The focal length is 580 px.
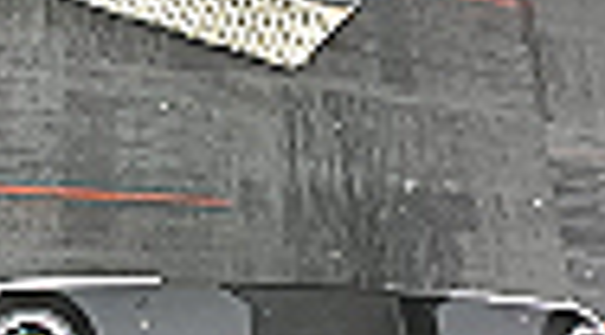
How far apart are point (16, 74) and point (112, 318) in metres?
0.442

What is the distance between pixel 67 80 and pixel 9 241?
9.05 inches

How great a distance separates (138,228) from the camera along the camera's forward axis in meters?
0.728

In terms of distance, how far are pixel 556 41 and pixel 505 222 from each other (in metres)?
0.442

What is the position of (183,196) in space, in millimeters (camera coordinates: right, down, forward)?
(-162, 39, 773)

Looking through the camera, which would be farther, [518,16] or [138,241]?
[518,16]

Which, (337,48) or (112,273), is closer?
(112,273)

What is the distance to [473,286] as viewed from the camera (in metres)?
0.956

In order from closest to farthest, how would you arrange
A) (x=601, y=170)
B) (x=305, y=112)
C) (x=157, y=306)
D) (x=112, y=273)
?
1. (x=157, y=306)
2. (x=112, y=273)
3. (x=305, y=112)
4. (x=601, y=170)

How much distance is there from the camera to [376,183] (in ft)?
3.060

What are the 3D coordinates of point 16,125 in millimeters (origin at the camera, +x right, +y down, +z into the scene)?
(-360, -54, 699)

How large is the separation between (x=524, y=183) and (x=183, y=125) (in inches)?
24.87

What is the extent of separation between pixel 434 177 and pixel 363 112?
161mm

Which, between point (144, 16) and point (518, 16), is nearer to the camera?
point (144, 16)

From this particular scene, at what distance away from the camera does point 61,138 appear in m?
0.721

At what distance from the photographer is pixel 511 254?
40.00 inches

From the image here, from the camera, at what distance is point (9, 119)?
0.697 m

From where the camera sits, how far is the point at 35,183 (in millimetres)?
686

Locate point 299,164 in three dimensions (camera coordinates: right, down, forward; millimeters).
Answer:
(-6, -4, 878)

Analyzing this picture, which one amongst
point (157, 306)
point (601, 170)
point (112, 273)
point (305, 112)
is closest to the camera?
point (157, 306)

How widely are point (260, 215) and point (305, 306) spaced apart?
0.929 ft

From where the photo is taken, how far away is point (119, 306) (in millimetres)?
428

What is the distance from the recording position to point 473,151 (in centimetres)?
105.3
